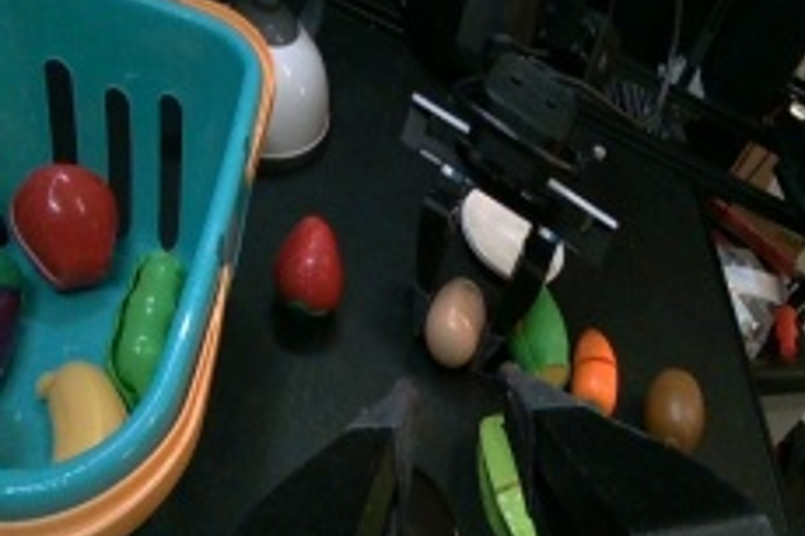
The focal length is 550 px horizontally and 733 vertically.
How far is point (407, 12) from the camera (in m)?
0.665
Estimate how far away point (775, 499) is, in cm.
45.1
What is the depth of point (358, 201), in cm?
47.1
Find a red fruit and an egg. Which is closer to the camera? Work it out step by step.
Red fruit: at (306, 268), depth ≈ 35.8 cm
Egg: at (673, 408), depth ≈ 41.7 cm
Comparison: 35.8 < 41.7
Closer: red fruit
